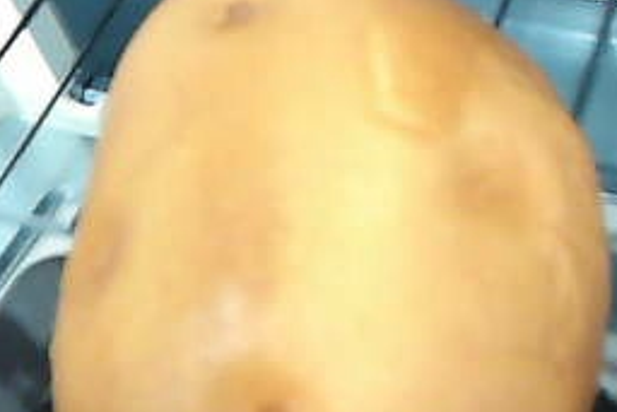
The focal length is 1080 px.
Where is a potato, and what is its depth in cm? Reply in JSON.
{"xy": [338, 338], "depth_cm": 8.8}
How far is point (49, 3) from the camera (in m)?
0.265
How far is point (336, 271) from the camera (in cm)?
9.0
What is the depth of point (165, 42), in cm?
10.6
